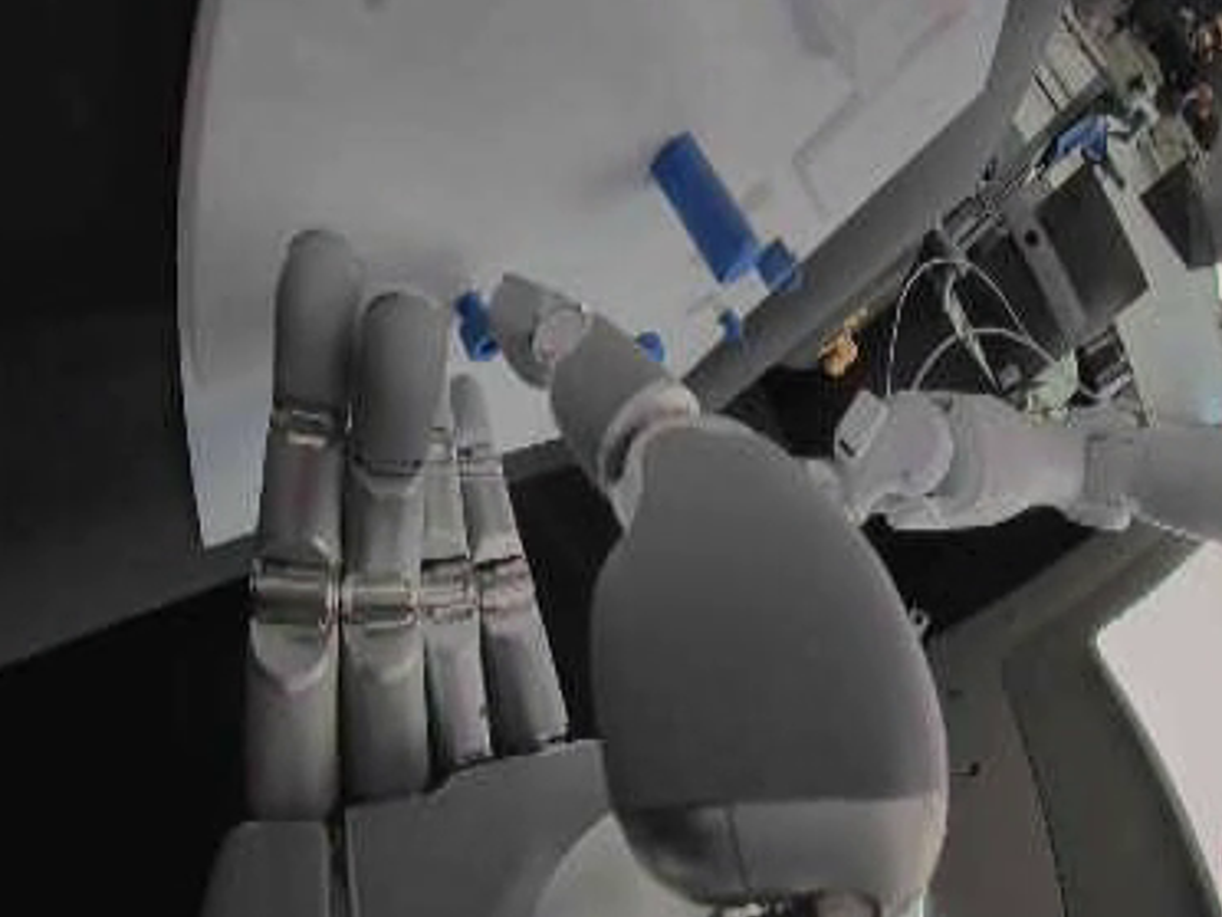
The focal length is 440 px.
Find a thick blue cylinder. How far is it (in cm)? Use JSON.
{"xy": [681, 172], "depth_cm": 11.8}
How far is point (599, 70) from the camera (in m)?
0.090
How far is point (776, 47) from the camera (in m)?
0.112
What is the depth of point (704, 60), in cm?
10.4
